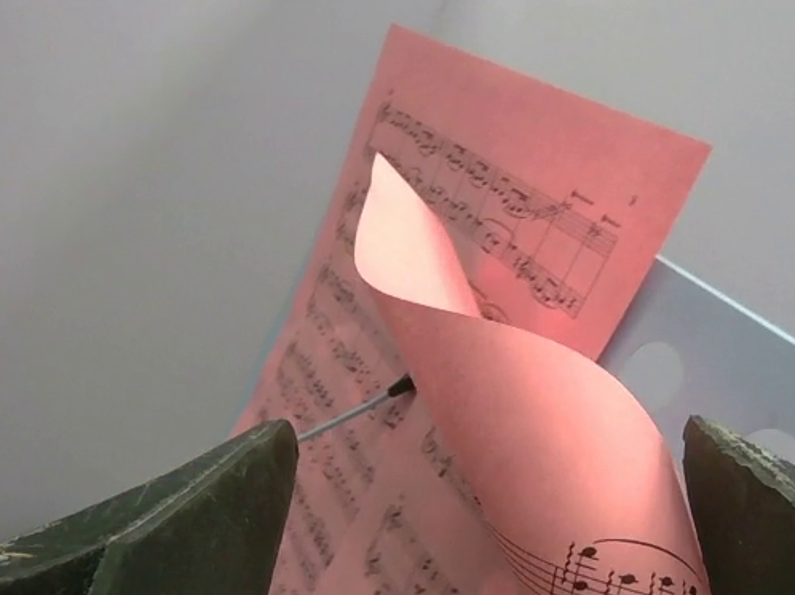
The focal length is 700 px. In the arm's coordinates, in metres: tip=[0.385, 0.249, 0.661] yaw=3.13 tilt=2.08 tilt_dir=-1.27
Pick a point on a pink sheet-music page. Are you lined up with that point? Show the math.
Pink sheet-music page: pixel (444, 546)
Where the gripper would land if it went straight down: (484, 471)
Offset right in the image ≈ 0.017 m (measured in the arm's xy plane; from this camera angle, the point appears left of the landing spot)
Offset up in the image ≈ 0.085 m (measured in the arm's xy plane; from this camera angle, the point appears below the landing spot)
Image right, in the arm's axes = (cos(yaw), sin(yaw)) = (cos(3.13), sin(3.13)) = (-1.000, 0.012)
Image up, in the arm's axes = (-sin(yaw), cos(yaw)) = (-0.012, -1.000)
Move = offset right × image right + offset up × image up = 0.017 × (-1.000, 0.012) + 0.085 × (-0.012, -1.000) = (-0.018, -0.085) m
New position = tip + move = (0.385, 0.249) + (-0.018, -0.085) = (0.367, 0.164) m
Distance to move = √((-0.018)² + (-0.085)²) = 0.087 m
Lined up (within 0.02 m)? 0.087 ≥ 0.02, so no
